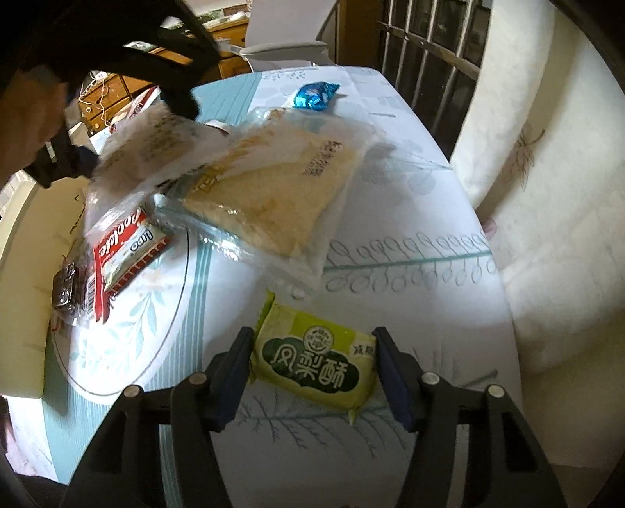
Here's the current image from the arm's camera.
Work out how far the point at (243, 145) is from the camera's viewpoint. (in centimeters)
15 centimeters or so.
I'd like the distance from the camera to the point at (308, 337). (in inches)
The point at (308, 337) sits about 4 inches away.
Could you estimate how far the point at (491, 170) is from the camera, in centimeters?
14 centimeters from the camera.
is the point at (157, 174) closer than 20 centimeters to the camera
Yes
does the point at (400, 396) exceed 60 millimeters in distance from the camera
Yes
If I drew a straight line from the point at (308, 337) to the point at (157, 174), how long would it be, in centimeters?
About 12 centimeters, straight-line.
